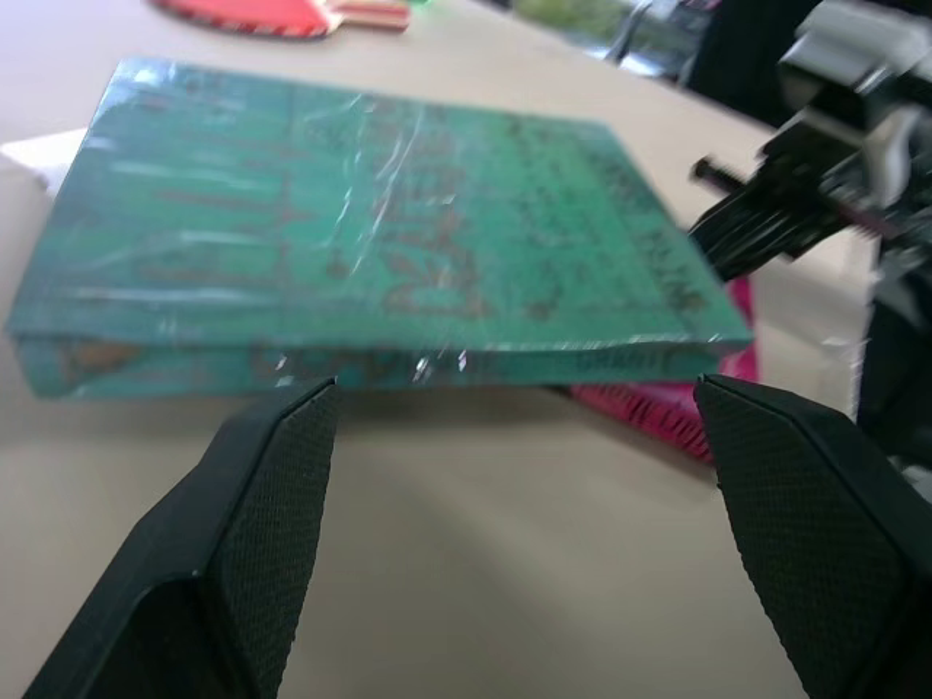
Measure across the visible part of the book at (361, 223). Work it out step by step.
Actual size ≈ 23.3 cm
Edge pixels: (43, 230), (671, 217)
Size in the image = √((671 − 43)² + (230 − 217)²) = 628 px
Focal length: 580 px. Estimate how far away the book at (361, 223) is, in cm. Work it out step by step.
Depth = focal length × actual size / size in the image = 580 × 23.3 / 628 = 21.5 cm
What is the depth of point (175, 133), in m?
0.22
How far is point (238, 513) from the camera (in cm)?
6.1
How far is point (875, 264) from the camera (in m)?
0.36
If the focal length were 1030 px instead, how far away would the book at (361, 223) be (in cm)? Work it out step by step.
Depth = focal length × actual size / size in the image = 1030 × 23.3 / 628 = 38.2 cm
